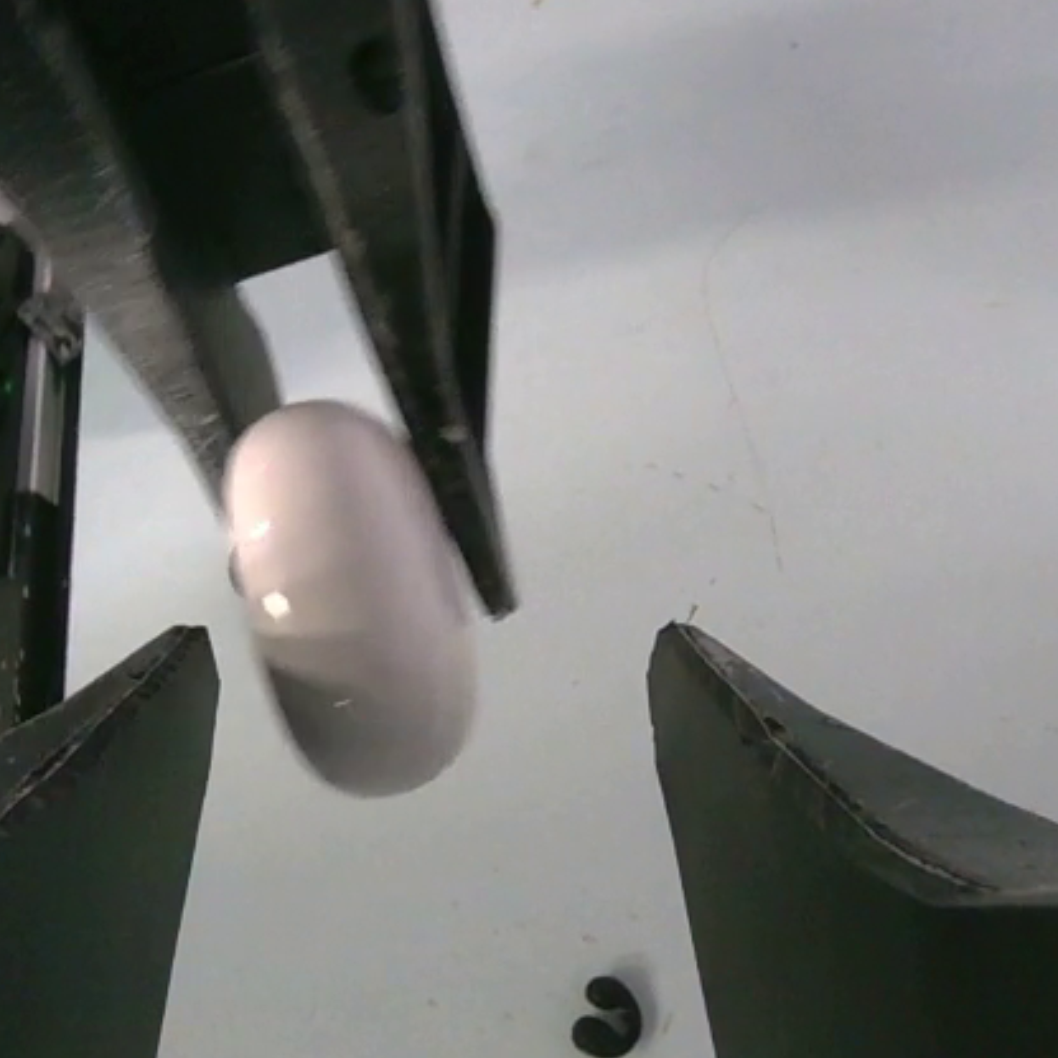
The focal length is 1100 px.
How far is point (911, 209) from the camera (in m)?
0.464
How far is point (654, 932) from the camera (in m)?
0.389
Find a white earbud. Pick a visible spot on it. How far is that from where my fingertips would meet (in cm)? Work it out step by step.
Where the fingertips would meet: pixel (432, 647), depth: about 14.9 cm
White earbud: pixel (342, 548), depth: about 13.2 cm
Ahead = object depth - fingertip depth = 13.2 - 14.9 = -1.7 cm
Right of the fingertips: about -1.1 cm
Down from the fingertips: about -1.4 cm
Total distance = sqrt(ahead^2 + right^2 + down^2) = sqrt((-1.7)^2 + (-1.1)^2 + (-1.4)^2) = 2.5 cm
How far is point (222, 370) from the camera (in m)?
0.161
